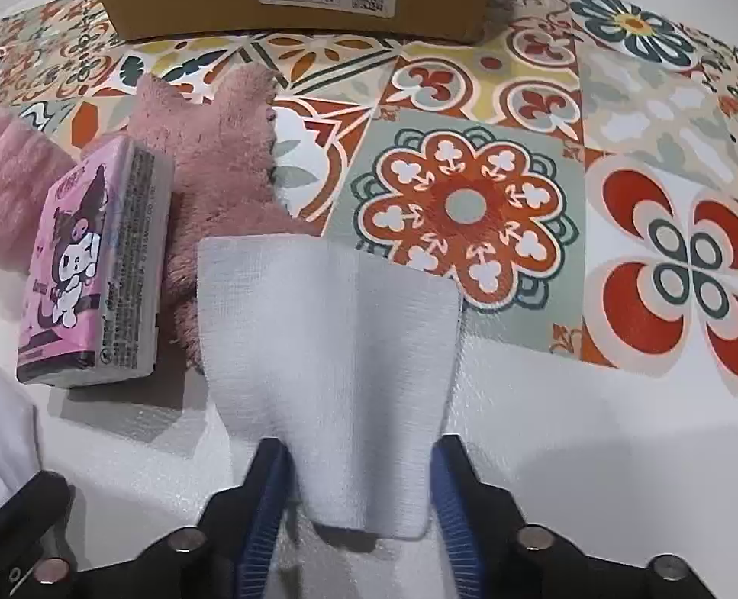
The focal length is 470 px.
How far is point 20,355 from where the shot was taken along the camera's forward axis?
0.117 metres

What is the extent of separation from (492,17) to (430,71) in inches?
3.02

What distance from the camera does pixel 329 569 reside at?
4.35 inches

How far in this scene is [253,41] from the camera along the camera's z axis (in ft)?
0.756

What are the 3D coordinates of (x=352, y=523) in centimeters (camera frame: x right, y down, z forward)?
(-0.4, 5.6, 11.0)

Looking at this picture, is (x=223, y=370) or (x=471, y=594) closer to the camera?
(x=471, y=594)

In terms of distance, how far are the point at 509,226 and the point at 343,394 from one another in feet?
0.276

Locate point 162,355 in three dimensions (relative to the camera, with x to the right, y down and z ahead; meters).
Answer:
(-0.068, 0.018, 0.143)

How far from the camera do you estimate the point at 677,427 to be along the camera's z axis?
0.121 meters

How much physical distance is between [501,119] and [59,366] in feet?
0.613

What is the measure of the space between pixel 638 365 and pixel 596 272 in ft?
0.115

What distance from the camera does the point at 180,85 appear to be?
21.6 centimetres

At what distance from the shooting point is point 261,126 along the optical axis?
0.184 m

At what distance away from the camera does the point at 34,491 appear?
0.347 feet

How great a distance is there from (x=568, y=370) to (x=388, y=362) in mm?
56

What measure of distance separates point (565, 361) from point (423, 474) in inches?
2.18

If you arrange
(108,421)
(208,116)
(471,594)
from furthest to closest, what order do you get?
(208,116)
(108,421)
(471,594)

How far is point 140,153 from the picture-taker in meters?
0.126

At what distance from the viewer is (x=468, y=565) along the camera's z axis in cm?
7.5

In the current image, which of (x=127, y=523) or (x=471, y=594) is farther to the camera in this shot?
(x=127, y=523)

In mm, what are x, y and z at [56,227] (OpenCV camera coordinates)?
(-96, -24, 121)

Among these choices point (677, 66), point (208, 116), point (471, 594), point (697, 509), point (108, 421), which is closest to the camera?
point (471, 594)

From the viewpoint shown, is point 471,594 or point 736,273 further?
point 736,273
